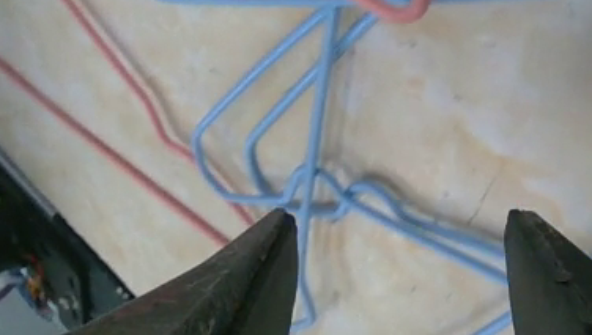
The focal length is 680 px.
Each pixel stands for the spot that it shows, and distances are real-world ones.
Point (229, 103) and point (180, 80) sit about 0.043 m from each other.
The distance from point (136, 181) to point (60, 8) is 0.098 m.
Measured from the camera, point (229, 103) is 0.282 m away.
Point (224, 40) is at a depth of 0.277 m.
